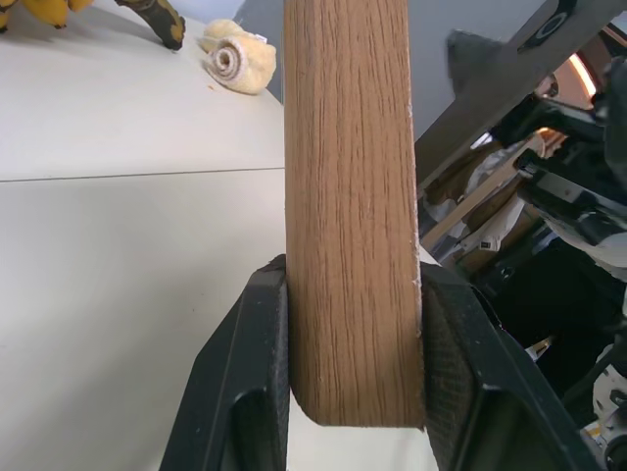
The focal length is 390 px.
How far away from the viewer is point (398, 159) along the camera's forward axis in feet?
0.278

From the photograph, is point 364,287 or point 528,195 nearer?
point 364,287

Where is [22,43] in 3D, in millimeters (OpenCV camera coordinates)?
(-243, -161, 319)

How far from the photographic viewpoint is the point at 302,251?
0.083 metres

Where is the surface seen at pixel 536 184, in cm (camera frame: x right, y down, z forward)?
(10.6, -2.5, 18.4)

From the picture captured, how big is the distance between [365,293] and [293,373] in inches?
0.94

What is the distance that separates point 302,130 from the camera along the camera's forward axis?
0.286 feet

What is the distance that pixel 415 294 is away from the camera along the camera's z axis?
0.079 meters

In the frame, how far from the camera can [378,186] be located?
3.28 inches

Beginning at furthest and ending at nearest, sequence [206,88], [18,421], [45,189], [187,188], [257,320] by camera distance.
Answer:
[206,88]
[187,188]
[45,189]
[18,421]
[257,320]

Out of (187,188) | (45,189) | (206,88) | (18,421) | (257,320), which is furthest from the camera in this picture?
(206,88)

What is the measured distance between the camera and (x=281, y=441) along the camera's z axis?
0.068 metres

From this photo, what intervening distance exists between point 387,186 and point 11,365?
18.0 cm

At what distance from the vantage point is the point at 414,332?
0.078 meters

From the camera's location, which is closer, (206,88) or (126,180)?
(126,180)

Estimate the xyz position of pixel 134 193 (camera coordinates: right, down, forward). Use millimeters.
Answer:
(-133, -32, 287)

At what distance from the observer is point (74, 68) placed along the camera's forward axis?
13.53 inches

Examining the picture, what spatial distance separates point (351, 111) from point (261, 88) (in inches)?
21.66

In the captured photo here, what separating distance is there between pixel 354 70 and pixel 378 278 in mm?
47

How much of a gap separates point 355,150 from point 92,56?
0.399 m

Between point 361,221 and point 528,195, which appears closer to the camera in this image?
point 361,221

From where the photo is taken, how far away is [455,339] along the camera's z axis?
66 millimetres

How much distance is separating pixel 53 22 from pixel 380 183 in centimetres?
34.5
